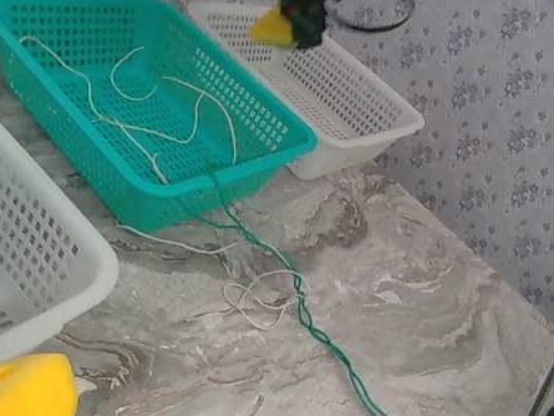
point column 493, row 233 depth value:
79.2 cm
point column 158, row 373 camera depth:
42.5 cm
further back: point column 229, row 40 or point column 506, row 320:
point column 229, row 40
nearer to lens (point column 492, row 237 / point column 51, row 34):
point column 51, row 34
camera-to-point column 64, row 16 distance:
62.4 cm
point column 506, row 320 → point column 229, row 40 length:
61.5 cm
measured distance point column 158, row 373 to point column 493, row 233:
59.8 cm
